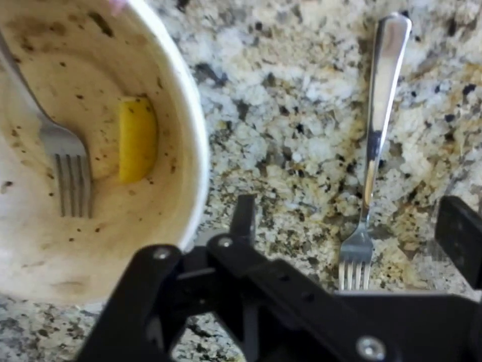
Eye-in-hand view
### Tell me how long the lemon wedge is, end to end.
2.2 inches

